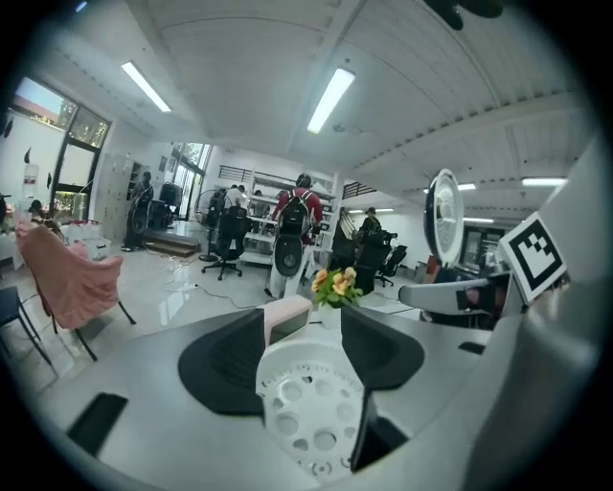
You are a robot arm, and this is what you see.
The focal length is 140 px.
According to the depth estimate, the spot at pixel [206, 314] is 1.23 m from the camera.
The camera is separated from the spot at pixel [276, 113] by 2.01 m.
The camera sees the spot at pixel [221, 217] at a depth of 1.94 m.
